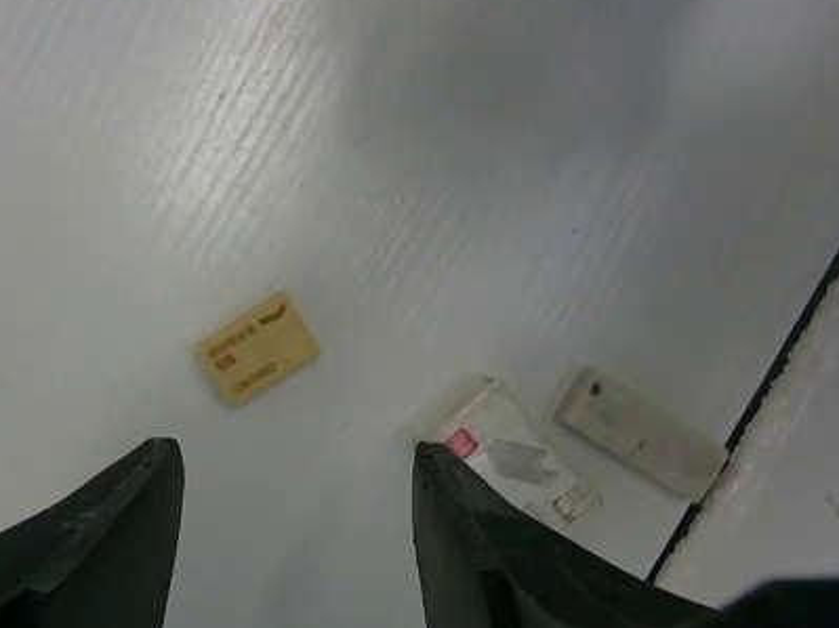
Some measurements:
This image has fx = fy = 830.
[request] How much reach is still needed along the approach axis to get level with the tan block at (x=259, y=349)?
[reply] 7.5 cm more.
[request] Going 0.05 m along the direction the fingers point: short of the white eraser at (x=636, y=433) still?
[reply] Yes.
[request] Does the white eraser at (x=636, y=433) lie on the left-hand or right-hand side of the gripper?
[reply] Right.
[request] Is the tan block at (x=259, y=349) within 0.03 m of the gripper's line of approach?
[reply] No.
